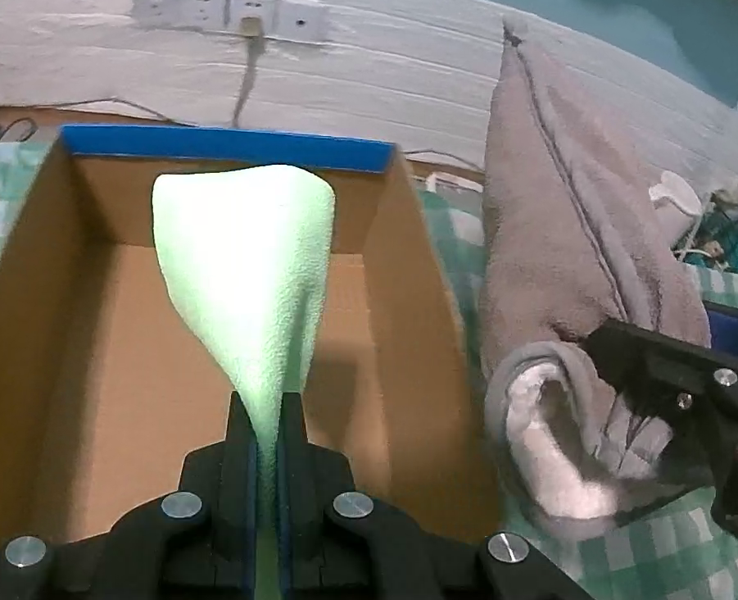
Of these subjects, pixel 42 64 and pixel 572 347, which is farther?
pixel 42 64

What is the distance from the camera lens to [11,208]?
33.2 cm

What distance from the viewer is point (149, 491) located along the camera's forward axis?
25.9 centimetres

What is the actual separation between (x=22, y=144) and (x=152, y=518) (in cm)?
42.5

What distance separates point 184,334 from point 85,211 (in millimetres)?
119

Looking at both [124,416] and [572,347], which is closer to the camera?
[572,347]

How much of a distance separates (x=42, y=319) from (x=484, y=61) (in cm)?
85.1

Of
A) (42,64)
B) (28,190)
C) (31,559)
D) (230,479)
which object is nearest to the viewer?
(31,559)

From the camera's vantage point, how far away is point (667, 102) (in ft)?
2.92

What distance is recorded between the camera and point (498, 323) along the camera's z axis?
0.16 m

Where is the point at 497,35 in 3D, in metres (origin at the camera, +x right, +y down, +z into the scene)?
(0.253, -0.462, 0.798)

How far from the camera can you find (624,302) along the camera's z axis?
0.14 metres

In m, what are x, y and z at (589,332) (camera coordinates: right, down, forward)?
(0.066, 0.010, 0.138)

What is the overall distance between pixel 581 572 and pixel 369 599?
1.047ft

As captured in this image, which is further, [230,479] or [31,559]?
[230,479]

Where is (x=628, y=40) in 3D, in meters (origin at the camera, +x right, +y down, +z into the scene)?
(0.529, -0.473, 0.783)

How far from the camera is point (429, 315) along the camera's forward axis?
0.27 metres

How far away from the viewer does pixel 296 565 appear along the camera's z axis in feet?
0.23

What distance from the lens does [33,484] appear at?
0.761 ft

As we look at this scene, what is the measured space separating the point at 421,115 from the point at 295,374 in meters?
0.90

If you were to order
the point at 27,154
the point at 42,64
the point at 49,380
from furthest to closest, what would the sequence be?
the point at 42,64
the point at 27,154
the point at 49,380

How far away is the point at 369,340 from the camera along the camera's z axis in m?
0.36

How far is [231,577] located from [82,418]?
0.26 meters
